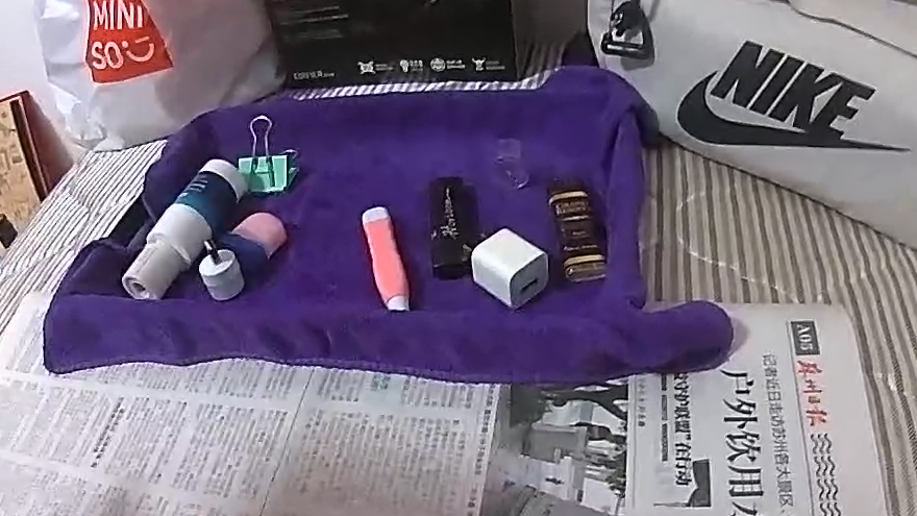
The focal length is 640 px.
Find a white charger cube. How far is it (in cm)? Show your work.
Pixel: (510, 267)
Endpoints: (476, 245), (543, 290)
Apparent size = √((543 − 476)² + (290 − 245)²) = 81 px
Actual size ≈ 4.1 cm
Distance from the camera = focal length × actual size ÷ apparent size = 640 × 4.1 ÷ 81 = 32.4 cm
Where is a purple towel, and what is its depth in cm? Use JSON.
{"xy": [365, 149], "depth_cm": 43.2}
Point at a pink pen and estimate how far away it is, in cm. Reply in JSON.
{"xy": [377, 224], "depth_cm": 36.0}
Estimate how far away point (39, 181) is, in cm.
70.1
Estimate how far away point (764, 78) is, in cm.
32.9
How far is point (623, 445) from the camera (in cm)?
27.7
